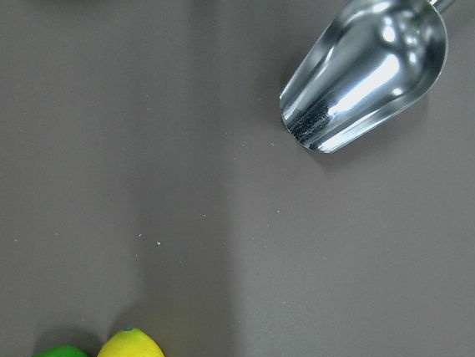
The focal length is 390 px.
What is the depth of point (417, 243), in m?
0.36
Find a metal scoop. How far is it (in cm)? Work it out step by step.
Pixel: (377, 58)
Endpoints: (326, 29), (413, 102)
Size in pixels = sqrt((413 - 326)**2 + (102 - 29)**2) = 114 px
Physical size ~ 9.4 cm
Distance = focal length * physical size / size in pixels = 390 * 9.4 / 114 = 32.2 cm
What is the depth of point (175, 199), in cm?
36.4
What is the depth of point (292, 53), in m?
0.35
